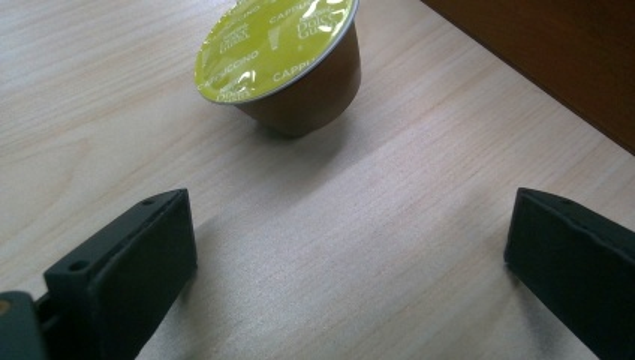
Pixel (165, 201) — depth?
0.078 metres
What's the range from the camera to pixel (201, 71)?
0.100 metres
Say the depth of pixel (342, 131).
0.122 metres
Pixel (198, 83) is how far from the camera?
0.099 metres
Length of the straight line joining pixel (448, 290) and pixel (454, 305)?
0.004 metres
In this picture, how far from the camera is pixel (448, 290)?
0.097 metres
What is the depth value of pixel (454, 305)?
0.095 metres
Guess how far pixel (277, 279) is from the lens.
0.098 metres
